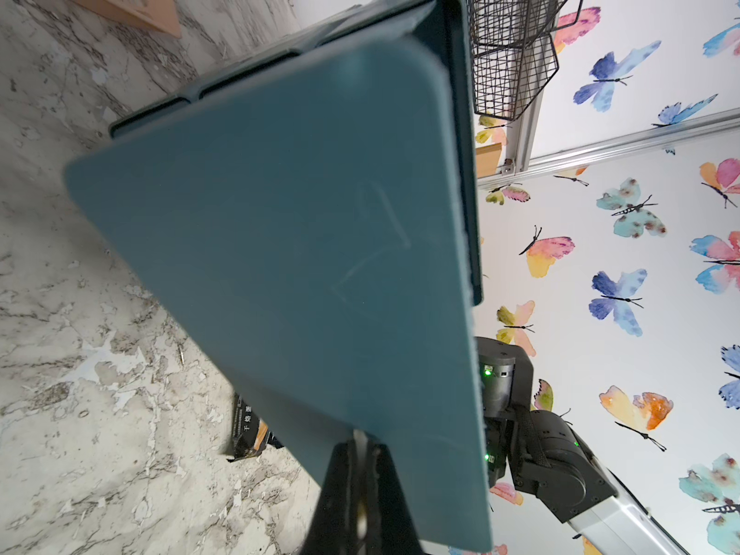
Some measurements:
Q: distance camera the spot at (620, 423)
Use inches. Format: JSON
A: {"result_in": 25.0}
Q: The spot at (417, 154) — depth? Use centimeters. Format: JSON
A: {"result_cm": 4.6}
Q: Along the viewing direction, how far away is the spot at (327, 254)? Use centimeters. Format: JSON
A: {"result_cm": 5.8}
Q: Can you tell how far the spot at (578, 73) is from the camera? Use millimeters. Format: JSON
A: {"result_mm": 651}
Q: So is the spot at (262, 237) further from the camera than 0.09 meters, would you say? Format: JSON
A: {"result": false}
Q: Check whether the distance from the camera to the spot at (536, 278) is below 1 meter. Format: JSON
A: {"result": true}
